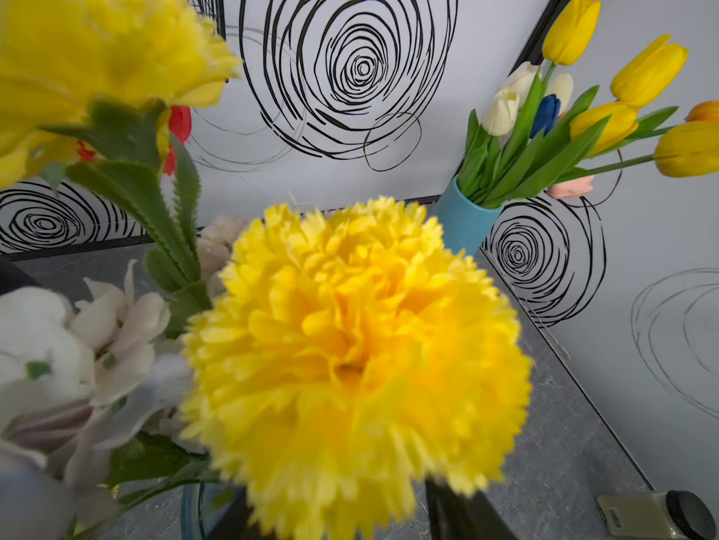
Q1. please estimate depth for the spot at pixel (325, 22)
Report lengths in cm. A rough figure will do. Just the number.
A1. 39

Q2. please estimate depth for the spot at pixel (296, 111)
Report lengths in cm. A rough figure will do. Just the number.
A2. 47

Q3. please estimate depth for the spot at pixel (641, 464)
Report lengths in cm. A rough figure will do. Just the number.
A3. 50

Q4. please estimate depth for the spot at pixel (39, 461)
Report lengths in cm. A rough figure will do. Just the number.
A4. 7

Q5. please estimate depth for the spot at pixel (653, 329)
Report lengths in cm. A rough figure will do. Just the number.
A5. 46

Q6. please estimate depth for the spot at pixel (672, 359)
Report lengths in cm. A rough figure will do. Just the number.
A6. 44

